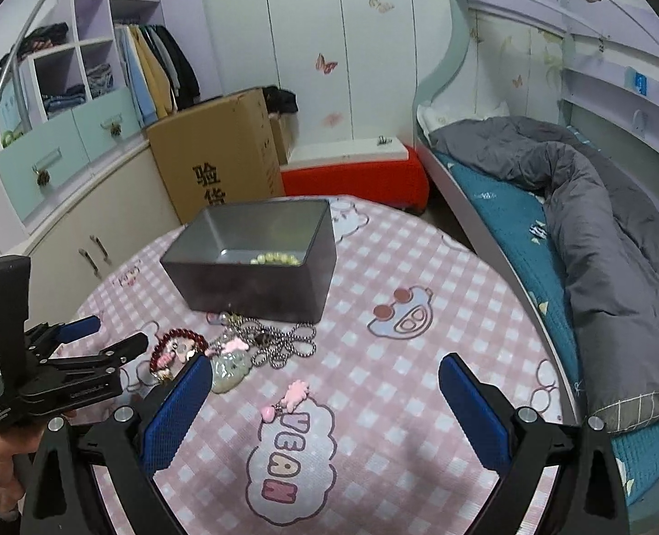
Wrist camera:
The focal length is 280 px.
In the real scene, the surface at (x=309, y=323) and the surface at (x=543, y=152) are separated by 108.2 centimeters, point to point.
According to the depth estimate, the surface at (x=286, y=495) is 13.4 centimeters from the camera.
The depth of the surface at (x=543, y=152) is 76.2 centimeters.
